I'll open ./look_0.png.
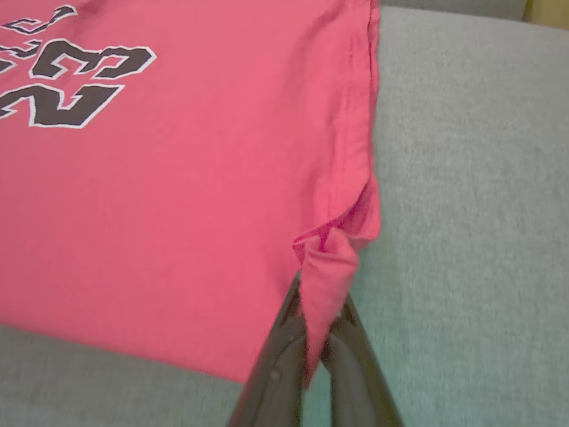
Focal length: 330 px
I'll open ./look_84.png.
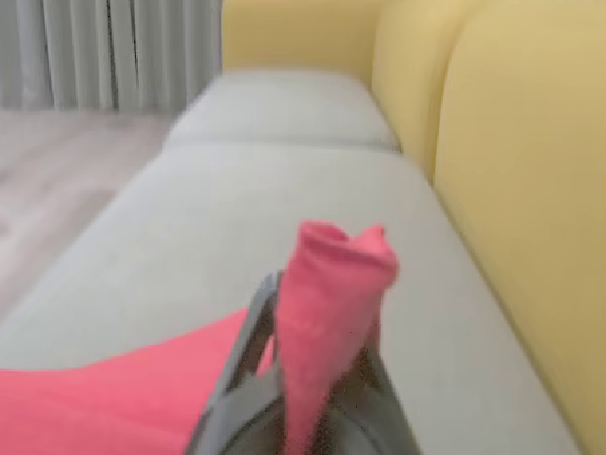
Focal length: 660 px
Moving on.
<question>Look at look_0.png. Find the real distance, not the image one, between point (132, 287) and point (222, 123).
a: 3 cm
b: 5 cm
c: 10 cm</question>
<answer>c</answer>
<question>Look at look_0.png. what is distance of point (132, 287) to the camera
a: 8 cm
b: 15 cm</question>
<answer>b</answer>
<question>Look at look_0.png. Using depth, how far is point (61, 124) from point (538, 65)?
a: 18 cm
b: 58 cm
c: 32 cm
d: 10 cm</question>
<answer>c</answer>
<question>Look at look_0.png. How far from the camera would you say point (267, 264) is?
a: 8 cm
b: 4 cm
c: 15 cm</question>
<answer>c</answer>
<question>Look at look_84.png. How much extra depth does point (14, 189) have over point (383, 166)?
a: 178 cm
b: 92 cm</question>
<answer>b</answer>
